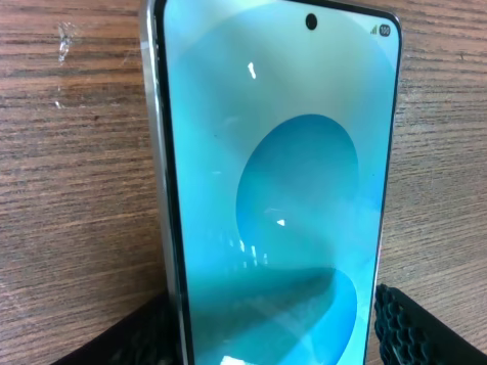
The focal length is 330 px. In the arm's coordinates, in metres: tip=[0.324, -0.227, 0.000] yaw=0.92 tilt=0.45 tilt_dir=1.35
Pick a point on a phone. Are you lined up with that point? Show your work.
Phone: at (272, 71)
Spot straight below the gripper: (284, 302)
Error right in the picture ≈ -0.005 m
Error up in the picture ≈ 0.063 m
Picture right, in the arm's axes = (cos(yaw), sin(yaw)) = (cos(0.92), sin(0.92)) = (0.606, 0.796)
Picture up, in the arm's axes = (-sin(yaw), cos(yaw)) = (-0.796, 0.606)
Move = error right × picture right + error up × picture up = -0.005 × (0.606, 0.796) + 0.063 × (-0.796, 0.606) = (-0.053, 0.034) m
Goal = tip + move = (0.324, -0.227) + (-0.053, 0.034) = (0.271, -0.193) m
Distance to move = √((-0.053)² + 0.034²) = 0.063 m
Lined up (within 0.02 m)? 0.063 ≥ 0.02, so no
